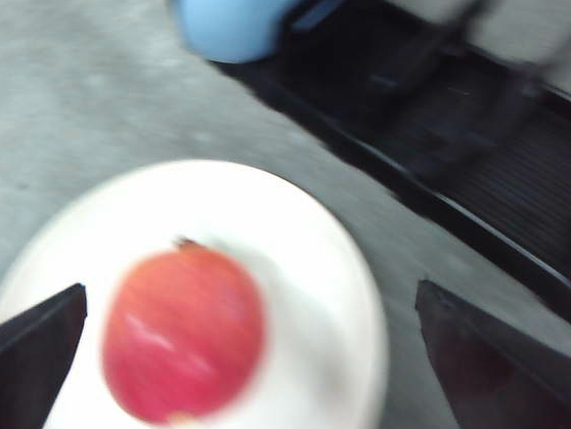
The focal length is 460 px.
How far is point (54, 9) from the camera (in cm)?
39.5
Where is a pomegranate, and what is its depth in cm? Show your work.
Pixel: (183, 343)
Endpoints: (111, 308), (254, 365)
Span in pixels = sqrt((254 - 111)^2 + (365 - 308)^2) = 154 px
Physical span: about 6.7 cm
Distance = focal length * physical span / span in pixels = 460 * 6.7 / 154 = 20.0 cm
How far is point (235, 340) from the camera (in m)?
0.19
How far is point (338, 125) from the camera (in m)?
0.28
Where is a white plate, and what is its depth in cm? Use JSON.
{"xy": [319, 381], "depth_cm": 23.6}
